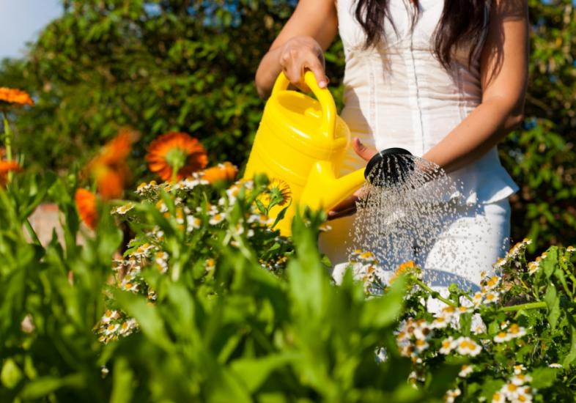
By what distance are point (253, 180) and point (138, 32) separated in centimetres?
431

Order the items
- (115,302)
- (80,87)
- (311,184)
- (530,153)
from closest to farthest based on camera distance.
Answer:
(115,302), (311,184), (530,153), (80,87)

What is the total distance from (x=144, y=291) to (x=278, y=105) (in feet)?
1.96

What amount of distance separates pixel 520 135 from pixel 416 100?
2.84 meters

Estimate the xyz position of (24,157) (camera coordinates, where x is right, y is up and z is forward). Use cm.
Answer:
(-43, 7, 121)

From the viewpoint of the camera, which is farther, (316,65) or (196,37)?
(196,37)

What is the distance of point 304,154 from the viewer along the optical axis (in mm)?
1592

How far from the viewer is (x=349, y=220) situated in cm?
174

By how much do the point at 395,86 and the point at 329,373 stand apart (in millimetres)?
1297

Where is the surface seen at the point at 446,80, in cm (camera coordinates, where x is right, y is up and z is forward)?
(39, 29, 181)

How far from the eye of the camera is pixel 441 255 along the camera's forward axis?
1.73m

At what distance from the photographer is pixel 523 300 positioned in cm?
270

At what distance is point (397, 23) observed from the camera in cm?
180

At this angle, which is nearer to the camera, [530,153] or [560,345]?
[560,345]

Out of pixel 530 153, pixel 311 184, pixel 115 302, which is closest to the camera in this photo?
pixel 115 302

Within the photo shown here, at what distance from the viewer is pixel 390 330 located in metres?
0.82

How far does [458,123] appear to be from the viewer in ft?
5.93

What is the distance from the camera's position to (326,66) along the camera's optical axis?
462cm

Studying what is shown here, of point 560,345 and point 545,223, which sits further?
point 545,223

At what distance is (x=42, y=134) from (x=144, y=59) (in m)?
2.12

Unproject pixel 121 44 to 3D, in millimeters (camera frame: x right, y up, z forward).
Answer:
(-1158, 1092, 5164)

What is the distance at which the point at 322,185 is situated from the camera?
1.56 m

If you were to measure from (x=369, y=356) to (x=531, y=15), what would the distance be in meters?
4.51
